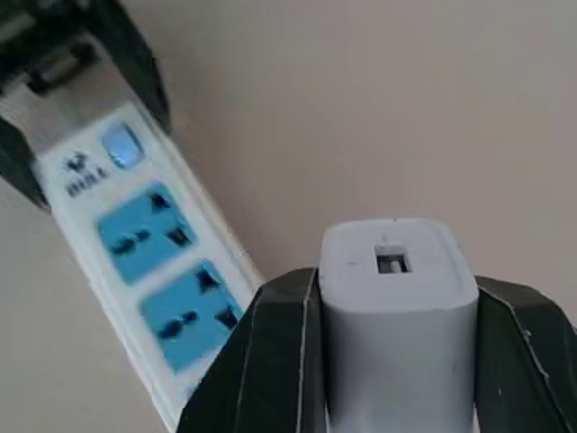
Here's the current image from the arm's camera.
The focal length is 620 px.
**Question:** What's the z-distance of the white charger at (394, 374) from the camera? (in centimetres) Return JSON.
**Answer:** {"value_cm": 8.4}

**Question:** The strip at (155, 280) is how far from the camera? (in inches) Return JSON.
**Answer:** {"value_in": 9.5}

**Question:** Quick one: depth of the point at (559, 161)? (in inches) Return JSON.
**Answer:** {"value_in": 10.8}

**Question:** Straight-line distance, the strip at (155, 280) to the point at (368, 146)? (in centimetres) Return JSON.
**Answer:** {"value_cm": 11.4}

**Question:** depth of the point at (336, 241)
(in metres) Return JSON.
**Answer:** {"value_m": 0.099}

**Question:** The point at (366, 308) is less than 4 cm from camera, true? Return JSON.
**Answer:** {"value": false}

